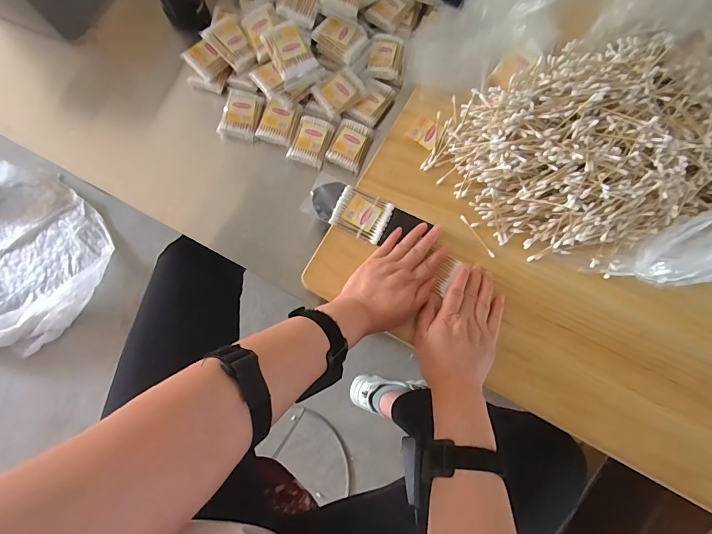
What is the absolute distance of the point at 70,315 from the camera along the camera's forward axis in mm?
932

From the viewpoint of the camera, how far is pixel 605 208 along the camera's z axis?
0.473m

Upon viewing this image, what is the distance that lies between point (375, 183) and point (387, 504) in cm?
44.7

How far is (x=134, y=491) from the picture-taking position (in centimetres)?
20.1

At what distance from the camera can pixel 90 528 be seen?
0.589 feet

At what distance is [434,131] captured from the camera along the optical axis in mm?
545

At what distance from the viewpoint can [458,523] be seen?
1.125 feet

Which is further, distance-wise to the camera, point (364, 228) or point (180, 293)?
point (180, 293)

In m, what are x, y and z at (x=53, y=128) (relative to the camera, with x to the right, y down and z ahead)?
(-0.569, -0.260, 0.706)

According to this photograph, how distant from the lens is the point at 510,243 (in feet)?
1.681

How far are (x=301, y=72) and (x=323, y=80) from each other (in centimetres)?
3.8

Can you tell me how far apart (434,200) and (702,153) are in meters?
0.353

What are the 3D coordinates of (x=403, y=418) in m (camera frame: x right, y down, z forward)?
(0.097, 0.308, 0.766)

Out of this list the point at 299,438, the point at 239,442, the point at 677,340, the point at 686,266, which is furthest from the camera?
the point at 299,438

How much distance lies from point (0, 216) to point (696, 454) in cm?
151.0

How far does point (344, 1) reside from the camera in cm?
57.1

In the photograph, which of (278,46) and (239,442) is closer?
(239,442)

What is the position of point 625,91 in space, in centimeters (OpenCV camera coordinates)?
(34.0, -22.2, 47.6)

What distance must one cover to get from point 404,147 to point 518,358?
32.9 centimetres

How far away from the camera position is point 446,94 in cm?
55.5

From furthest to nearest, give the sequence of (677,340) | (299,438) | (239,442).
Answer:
1. (299,438)
2. (677,340)
3. (239,442)

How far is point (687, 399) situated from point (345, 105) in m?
0.614

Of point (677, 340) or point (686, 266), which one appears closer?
point (686, 266)
